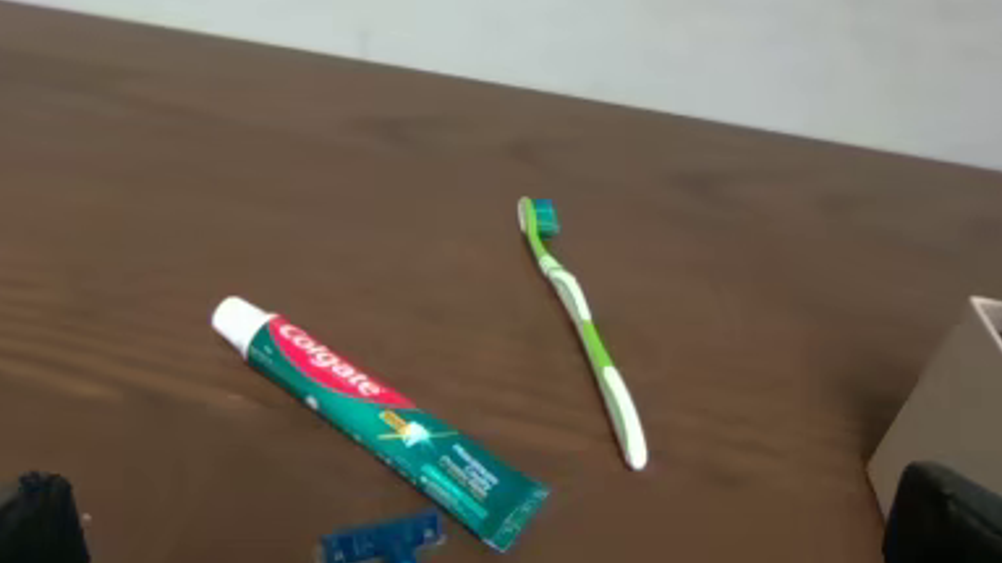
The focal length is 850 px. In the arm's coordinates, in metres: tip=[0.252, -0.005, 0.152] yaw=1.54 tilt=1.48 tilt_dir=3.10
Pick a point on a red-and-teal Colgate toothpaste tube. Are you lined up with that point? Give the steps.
Red-and-teal Colgate toothpaste tube: at (490, 496)
Going straight down, the gripper lands: below the picture
Gap right in the picture ≈ 0.038 m
Gap up in the picture ≈ 0.135 m
Picture right, in the arm's axes = (cos(yaw), sin(yaw)) = (cos(1.54), sin(1.54)) = (0.031, 1.000)
Picture up, in the arm's axes = (-sin(yaw), cos(yaw)) = (-1.000, 0.031)
Move = gap right * picture right + gap up * picture up = 0.038 * (0.031, 1.000) + 0.135 * (-1.000, 0.031) = (-0.134, 0.042) m
Target = tip + move = (0.252, -0.005) + (-0.134, 0.042) = (0.118, 0.037) m
Length of the move = sqrt((-0.134)^2 + 0.042^2) = 0.140 m
Lined up (within 0.02 m)? 0.140 >= 0.02, so no
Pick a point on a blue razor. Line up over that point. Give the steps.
Blue razor: at (385, 540)
Going straight down, the gripper lands: below the picture
Gap right in the picture ≈ 0.004 m
Gap up in the picture ≈ 0.118 m
Picture right, in the arm's axes = (cos(yaw), sin(yaw)) = (cos(1.54), sin(1.54)) = (0.031, 1.000)
Picture up, in the arm's axes = (-sin(yaw), cos(yaw)) = (-1.000, 0.031)
Move = gap right * picture right + gap up * picture up = 0.004 * (0.031, 1.000) + 0.118 * (-1.000, 0.031) = (-0.118, 0.008) m
Target = tip + move = (0.252, -0.005) + (-0.118, 0.008) = (0.134, 0.003) m
Length of the move = sqrt((-0.118)^2 + 0.008^2) = 0.118 m
Lined up before the move (within 0.02 m)? 0.118 >= 0.02, so no
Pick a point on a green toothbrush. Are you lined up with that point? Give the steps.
Green toothbrush: at (537, 218)
Going straight down, the gripper lands: below the picture
Gap right in the picture ≈ 0.065 m
Gap up in the picture ≈ 0.320 m
Picture right, in the arm's axes = (cos(yaw), sin(yaw)) = (cos(1.54), sin(1.54)) = (0.031, 1.000)
Picture up, in the arm's axes = (-sin(yaw), cos(yaw)) = (-1.000, 0.031)
Move = gap right * picture right + gap up * picture up = 0.065 * (0.031, 1.000) + 0.320 * (-1.000, 0.031) = (-0.318, 0.075) m
Target = tip + move = (0.252, -0.005) + (-0.318, 0.075) = (-0.066, 0.070) m
Length of the move = sqrt((-0.318)^2 + 0.075^2) = 0.327 m
Lined up (within 0.02 m)? 0.327 >= 0.02, so no
